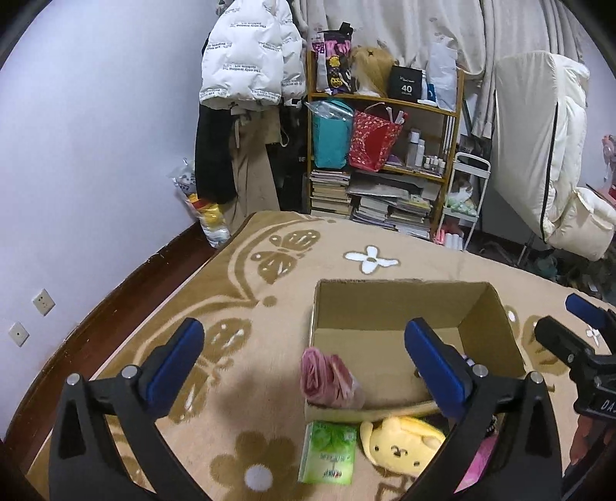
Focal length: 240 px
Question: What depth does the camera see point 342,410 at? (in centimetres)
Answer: 15.7

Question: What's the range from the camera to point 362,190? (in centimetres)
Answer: 113.9

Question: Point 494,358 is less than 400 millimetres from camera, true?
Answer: yes

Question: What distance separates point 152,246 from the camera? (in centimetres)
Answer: 103.4

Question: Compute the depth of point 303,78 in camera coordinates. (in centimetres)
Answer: 81.7

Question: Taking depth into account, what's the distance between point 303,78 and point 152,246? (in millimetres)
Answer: 1067

